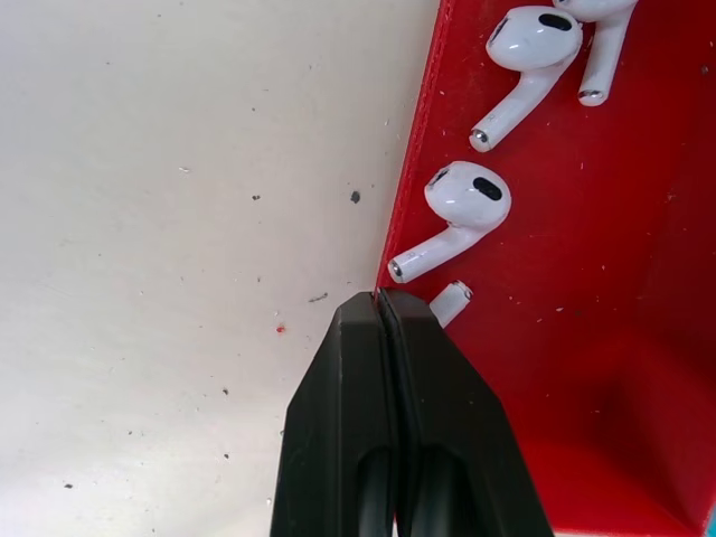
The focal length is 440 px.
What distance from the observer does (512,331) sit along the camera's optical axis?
0.115 metres

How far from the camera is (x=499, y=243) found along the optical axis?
10.8 centimetres

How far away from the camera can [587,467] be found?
4.72 inches

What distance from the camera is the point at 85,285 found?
0.102 m

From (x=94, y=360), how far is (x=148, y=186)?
45mm

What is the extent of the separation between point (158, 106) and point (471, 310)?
0.088 meters

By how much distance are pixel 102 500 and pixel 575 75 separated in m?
0.160

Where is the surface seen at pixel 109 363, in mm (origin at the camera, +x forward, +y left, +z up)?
(107, 60, -23)

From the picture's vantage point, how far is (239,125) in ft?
0.324

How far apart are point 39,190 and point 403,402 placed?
0.090 metres

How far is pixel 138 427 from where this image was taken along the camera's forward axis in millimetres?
113

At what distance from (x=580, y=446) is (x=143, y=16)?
0.504 feet

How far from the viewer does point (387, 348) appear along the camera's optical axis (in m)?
0.074

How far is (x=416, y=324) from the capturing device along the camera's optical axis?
0.077 m

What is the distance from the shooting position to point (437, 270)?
10.8 cm

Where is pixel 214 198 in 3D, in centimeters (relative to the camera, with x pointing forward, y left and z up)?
(10.2, 3.2, 1.6)

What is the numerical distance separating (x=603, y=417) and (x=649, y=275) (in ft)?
0.138

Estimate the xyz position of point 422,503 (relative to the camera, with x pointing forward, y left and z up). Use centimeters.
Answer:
(6.1, -1.0, -3.3)
